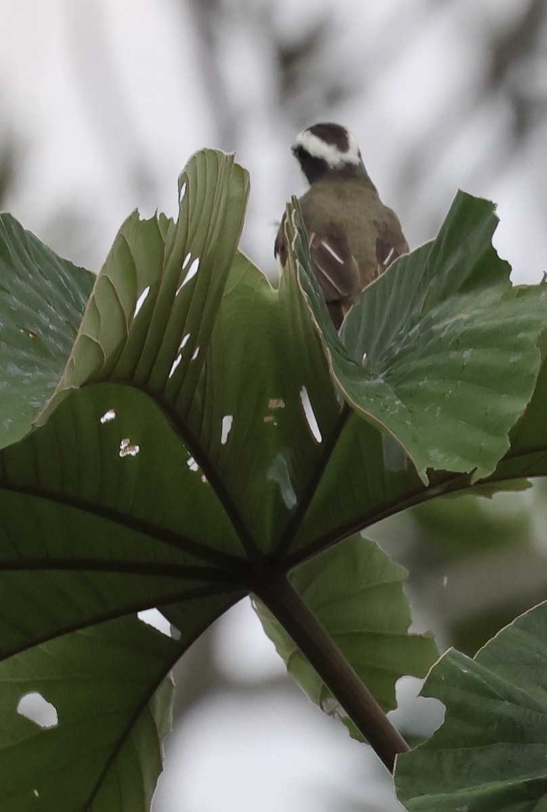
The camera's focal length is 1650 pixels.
[request] how wide would u say the bird at [342, 218] is
A. 1.3 in
B. 2.5 in
C. 0.7 in
D. 0.4 in
[reply] B.
[request] Depth reading at the bird at [342, 218]?
A. 22.9 in
B. 14.4 in
C. 36.5 in
D. 58.1 in
[reply] C.
